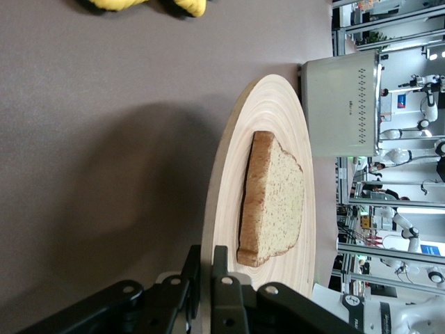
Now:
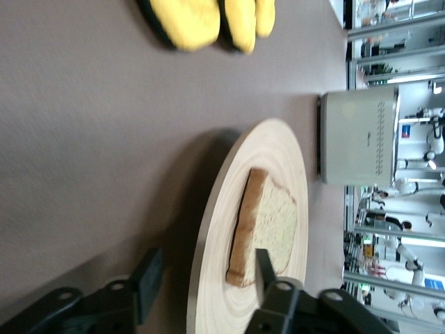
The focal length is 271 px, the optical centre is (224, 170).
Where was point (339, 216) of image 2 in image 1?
[330, 190]
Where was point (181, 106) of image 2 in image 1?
[117, 77]
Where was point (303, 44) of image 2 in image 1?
[276, 11]
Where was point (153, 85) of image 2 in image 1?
[76, 53]
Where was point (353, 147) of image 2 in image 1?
[336, 118]
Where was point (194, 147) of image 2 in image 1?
[139, 121]
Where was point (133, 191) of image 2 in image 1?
[60, 169]
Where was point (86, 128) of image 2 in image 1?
out of view
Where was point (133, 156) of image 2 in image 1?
[56, 132]
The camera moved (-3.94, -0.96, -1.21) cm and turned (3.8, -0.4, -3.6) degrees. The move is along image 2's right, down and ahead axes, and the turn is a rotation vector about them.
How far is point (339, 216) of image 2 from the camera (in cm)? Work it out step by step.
In image 1: (330, 190)
Lens distortion: small
With the camera's turn undone = (330, 190) rotated by (-3.8, 0.4, 3.6) degrees = (331, 215)
Disparity in x = 331 - 339 = -8 px, too small to triangulate
Depth by eye: about 117.8 cm
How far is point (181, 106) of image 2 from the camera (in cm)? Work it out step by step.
In image 1: (117, 77)
Lens distortion: small
With the camera's turn undone = (117, 77) rotated by (-3.8, 0.4, 3.6) degrees = (127, 91)
Disparity in x = 127 - 181 = -54 px
Pixels from centre = 127 - 224 = -97 px
Depth = (focal length * move right - pixels from centre * move ahead) / disparity = (271 * (-3.94) - (-97) * (-1.21)) / (-54) = (-1067.74 - 117.37) / (-54) = -1185.11 / (-54) = 21.9 cm
